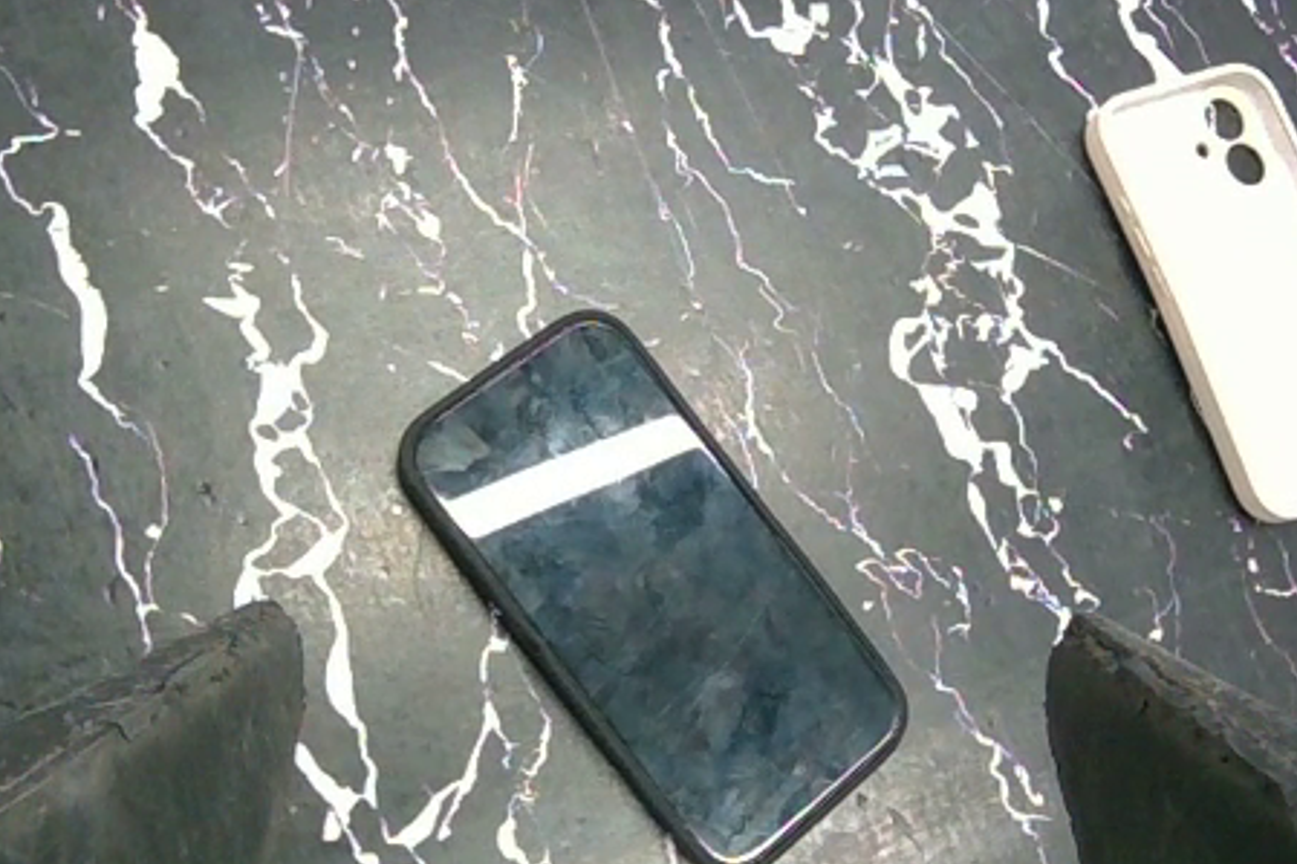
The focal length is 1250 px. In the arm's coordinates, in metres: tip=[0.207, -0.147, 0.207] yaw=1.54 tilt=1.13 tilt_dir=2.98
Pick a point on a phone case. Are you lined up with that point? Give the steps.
Phone case: at (538, 654)
Spot straight below the gripper: (479, 715)
Offset right in the image ≈ 0.014 m
Offset up in the image ≈ 0.016 m
Image right, in the arm's axes = (cos(yaw), sin(yaw)) = (cos(1.54), sin(1.54)) = (0.031, 1.000)
Image up, in the arm's axes = (-sin(yaw), cos(yaw)) = (-1.000, 0.031)
Move = offset right × image right + offset up × image up = 0.014 × (0.031, 1.000) + 0.016 × (-1.000, 0.031) = (-0.016, 0.014) m
Target = tip + move = (0.207, -0.147) + (-0.016, 0.014) = (0.191, -0.133) m
Distance to move = √((-0.016)² + 0.014²) = 0.021 m
Lined up (within 0.02 m)? 0.021 ≥ 0.02, so no
